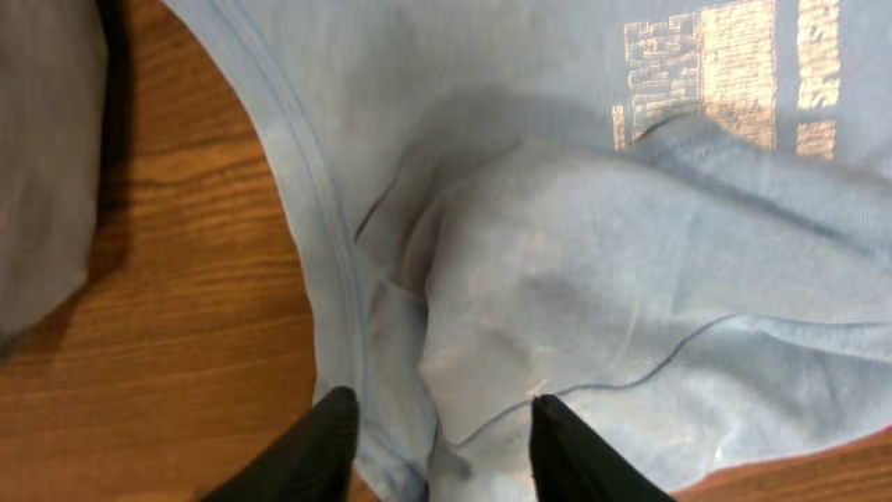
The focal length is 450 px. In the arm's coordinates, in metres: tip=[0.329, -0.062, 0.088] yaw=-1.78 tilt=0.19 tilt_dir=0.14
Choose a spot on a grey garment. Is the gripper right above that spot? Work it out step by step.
Grey garment: pixel (50, 29)
Going straight down, the gripper lands at: (459, 280)
Gap right in the image: about -0.125 m
Gap up in the image: about 0.085 m
Image right, in the arm's axes = (cos(yaw), sin(yaw)) = (cos(-1.78), sin(-1.78)) = (-0.208, -0.978)
Image up, in the arm's axes = (-sin(yaw), cos(yaw)) = (0.978, -0.208)
Move = gap right * image right + gap up * image up = -0.125 * (-0.208, -0.978) + 0.085 * (0.978, -0.208) = (0.109, 0.105) m
Target = tip + move = (0.329, -0.062) + (0.109, 0.105) = (0.438, 0.043) m
Distance to move = sqrt(0.109^2 + 0.105^2) = 0.151 m
Lined up (within 0.02 m)? 0.151 >= 0.02, so no
